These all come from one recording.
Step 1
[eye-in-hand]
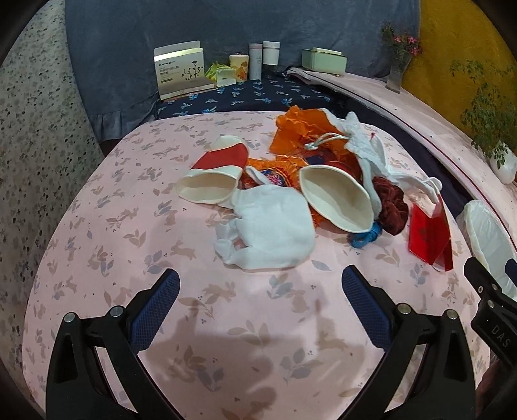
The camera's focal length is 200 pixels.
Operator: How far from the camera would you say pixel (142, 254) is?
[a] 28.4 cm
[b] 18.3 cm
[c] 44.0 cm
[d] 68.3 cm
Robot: [b] 18.3 cm
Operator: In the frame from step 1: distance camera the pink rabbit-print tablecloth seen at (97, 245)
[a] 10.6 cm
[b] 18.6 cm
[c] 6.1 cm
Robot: [b] 18.6 cm
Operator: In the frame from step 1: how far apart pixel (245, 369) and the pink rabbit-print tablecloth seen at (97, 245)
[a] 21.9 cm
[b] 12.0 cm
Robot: [a] 21.9 cm
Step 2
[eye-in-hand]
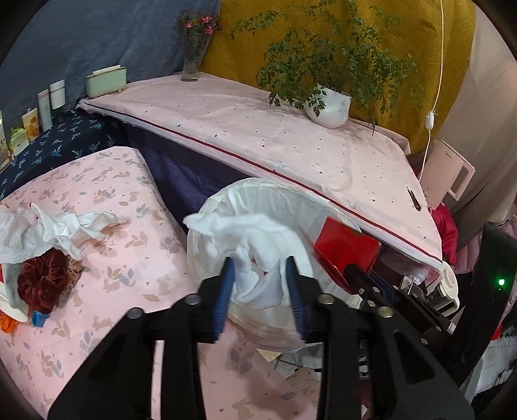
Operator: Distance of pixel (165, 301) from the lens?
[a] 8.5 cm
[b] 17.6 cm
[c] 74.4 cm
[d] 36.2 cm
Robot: [b] 17.6 cm
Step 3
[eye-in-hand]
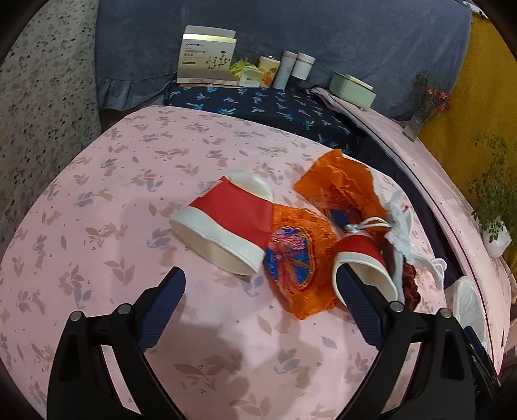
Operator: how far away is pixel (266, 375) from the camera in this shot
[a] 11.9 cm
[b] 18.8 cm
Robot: [a] 11.9 cm
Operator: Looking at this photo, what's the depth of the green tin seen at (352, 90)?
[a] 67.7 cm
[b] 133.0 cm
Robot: [a] 67.7 cm
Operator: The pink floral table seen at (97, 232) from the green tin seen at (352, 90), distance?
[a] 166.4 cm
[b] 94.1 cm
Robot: [b] 94.1 cm
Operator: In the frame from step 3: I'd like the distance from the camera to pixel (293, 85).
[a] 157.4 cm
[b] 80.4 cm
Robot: [b] 80.4 cm
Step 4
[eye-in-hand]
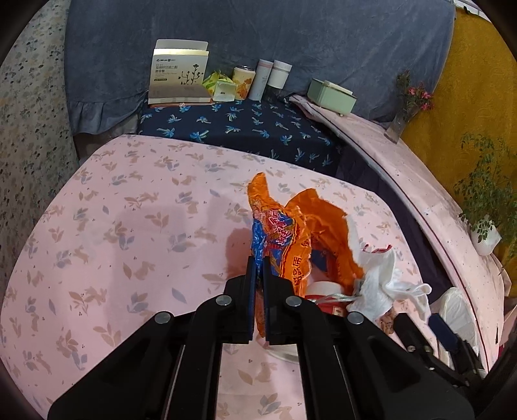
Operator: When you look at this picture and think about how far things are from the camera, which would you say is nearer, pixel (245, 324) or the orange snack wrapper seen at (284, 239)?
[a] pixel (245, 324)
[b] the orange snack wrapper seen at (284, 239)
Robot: [a] pixel (245, 324)
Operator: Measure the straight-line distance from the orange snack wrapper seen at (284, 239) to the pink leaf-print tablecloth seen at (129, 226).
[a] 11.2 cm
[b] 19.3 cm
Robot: [b] 19.3 cm
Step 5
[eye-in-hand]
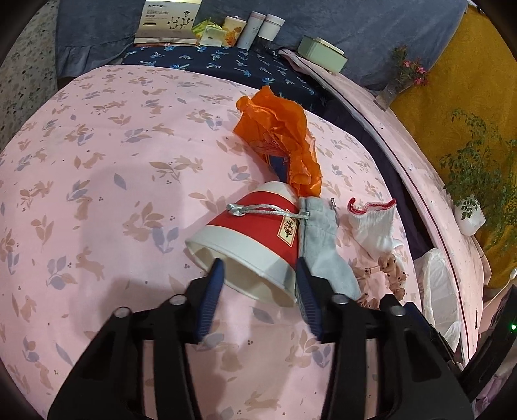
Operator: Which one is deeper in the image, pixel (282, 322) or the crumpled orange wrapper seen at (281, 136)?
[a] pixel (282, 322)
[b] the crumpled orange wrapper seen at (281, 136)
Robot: [b] the crumpled orange wrapper seen at (281, 136)
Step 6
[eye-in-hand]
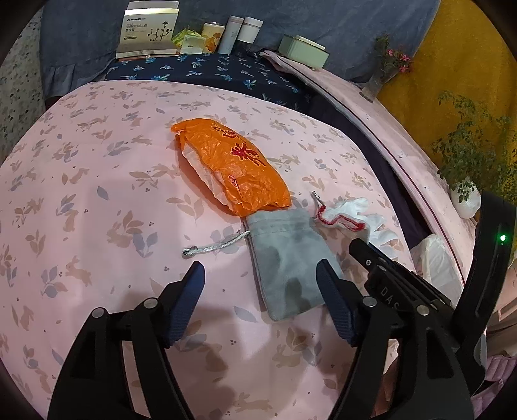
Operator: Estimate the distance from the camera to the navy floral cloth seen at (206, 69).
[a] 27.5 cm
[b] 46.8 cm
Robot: [b] 46.8 cm
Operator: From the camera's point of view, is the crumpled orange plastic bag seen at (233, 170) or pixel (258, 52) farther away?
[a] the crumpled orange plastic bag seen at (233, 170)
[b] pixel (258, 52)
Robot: [b] pixel (258, 52)
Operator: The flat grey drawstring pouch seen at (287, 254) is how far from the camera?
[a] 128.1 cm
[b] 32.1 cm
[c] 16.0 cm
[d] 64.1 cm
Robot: [c] 16.0 cm
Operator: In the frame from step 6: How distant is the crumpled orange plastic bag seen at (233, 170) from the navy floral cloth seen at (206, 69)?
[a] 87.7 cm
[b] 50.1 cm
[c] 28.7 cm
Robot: [b] 50.1 cm
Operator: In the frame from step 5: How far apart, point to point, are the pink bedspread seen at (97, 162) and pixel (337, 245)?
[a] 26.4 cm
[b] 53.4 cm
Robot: [a] 26.4 cm
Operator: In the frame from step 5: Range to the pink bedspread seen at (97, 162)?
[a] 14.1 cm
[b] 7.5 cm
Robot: [a] 14.1 cm
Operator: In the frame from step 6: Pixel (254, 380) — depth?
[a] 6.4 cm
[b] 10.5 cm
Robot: [b] 10.5 cm
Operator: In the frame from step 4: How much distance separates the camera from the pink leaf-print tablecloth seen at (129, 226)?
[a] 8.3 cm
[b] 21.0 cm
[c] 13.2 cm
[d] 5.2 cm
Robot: [b] 21.0 cm
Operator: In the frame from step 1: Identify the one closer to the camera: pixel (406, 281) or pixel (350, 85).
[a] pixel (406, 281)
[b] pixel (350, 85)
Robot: [a] pixel (406, 281)
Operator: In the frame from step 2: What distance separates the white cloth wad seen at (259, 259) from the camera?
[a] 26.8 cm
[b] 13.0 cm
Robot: [b] 13.0 cm
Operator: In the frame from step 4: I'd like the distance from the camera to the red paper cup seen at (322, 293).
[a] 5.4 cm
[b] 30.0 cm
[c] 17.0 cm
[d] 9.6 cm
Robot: [c] 17.0 cm
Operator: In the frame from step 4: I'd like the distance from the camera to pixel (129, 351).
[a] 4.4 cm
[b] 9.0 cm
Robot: [a] 4.4 cm
